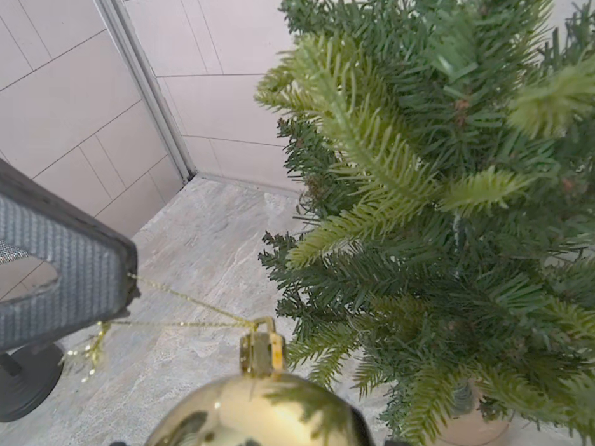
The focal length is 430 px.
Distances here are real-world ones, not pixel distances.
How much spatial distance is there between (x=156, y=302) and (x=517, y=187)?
0.577m

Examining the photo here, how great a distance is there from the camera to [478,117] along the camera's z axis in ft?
0.600

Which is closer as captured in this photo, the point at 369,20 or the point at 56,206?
the point at 56,206

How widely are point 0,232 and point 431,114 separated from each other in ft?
0.568

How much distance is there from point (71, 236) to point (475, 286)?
0.656 feet

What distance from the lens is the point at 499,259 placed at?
22.2 centimetres

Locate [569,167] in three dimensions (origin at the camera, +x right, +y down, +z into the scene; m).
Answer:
(0.104, -0.020, 0.177)

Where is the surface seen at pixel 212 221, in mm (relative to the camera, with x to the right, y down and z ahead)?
(-158, -2, 757)

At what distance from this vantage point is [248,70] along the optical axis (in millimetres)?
661

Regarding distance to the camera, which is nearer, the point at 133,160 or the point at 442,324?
the point at 442,324

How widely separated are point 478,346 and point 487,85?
0.120m

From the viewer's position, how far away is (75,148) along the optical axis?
0.730m

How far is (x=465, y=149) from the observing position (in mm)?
195

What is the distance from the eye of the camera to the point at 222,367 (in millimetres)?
532

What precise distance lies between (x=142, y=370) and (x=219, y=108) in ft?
1.405

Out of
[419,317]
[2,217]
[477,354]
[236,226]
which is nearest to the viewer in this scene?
[2,217]

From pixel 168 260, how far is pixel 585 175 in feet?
2.072

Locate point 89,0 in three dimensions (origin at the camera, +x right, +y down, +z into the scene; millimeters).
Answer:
(-359, -357, 695)

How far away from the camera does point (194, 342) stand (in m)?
0.571

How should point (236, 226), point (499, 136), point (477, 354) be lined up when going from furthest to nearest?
point (236, 226) > point (477, 354) > point (499, 136)

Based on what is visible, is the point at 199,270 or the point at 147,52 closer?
the point at 199,270

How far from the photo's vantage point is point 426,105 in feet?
0.671

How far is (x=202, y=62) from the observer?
2.310 ft
